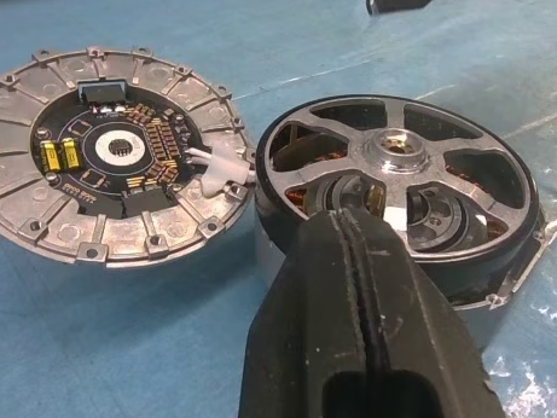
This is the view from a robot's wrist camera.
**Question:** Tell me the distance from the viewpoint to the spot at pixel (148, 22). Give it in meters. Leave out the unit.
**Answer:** 0.374

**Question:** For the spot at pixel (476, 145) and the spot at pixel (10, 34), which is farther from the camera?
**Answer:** spot at pixel (10, 34)

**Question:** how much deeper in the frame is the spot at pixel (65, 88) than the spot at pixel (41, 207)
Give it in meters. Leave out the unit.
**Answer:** 0.029

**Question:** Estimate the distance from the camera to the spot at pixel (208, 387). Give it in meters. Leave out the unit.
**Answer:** 0.145

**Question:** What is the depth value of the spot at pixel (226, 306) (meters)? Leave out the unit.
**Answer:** 0.166

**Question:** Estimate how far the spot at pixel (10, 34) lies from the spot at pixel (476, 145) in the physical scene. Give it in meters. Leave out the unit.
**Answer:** 0.347

